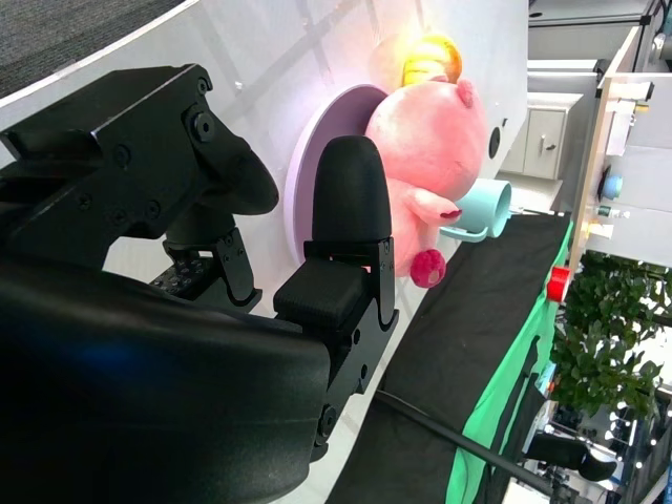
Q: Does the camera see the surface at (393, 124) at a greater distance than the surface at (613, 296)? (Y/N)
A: N
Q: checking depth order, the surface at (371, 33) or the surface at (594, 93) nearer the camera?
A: the surface at (371, 33)
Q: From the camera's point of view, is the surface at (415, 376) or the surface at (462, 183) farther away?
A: the surface at (415, 376)
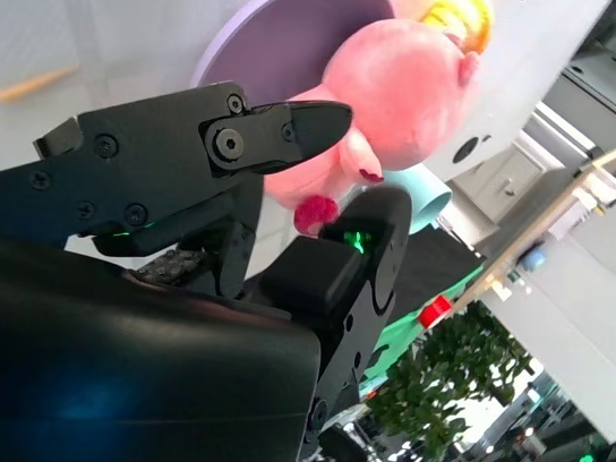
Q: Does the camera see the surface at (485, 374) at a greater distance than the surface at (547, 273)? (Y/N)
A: Y
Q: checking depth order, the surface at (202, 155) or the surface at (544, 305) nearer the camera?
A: the surface at (202, 155)
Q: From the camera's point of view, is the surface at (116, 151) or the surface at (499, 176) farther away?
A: the surface at (499, 176)
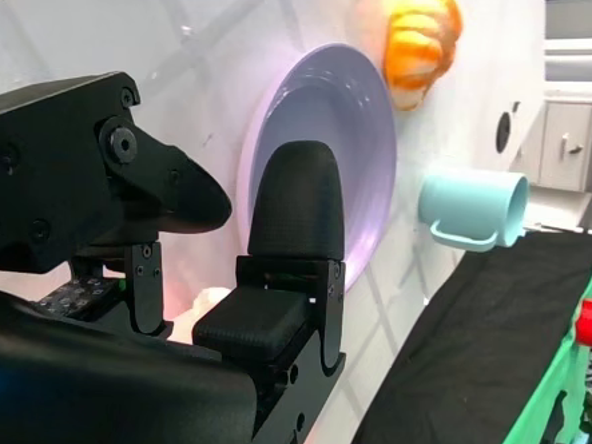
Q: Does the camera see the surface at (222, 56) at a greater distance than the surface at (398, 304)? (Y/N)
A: N
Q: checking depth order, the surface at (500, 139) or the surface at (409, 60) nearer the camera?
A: the surface at (409, 60)
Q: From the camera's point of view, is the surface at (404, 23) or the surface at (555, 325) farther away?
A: the surface at (555, 325)
